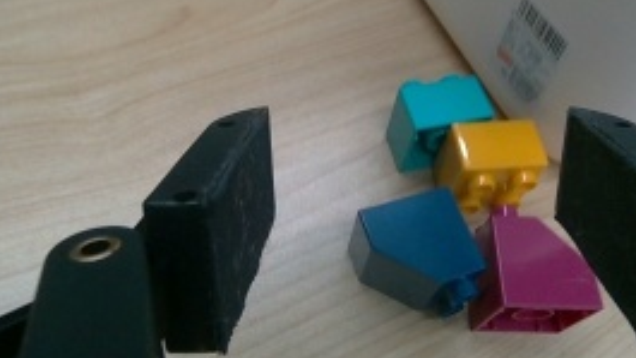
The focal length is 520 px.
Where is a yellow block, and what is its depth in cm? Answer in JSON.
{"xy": [493, 157], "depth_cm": 17.9}
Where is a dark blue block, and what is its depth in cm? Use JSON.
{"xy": [414, 255], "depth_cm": 15.5}
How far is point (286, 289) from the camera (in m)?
0.17
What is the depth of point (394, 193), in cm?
20.1
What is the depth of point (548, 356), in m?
0.17
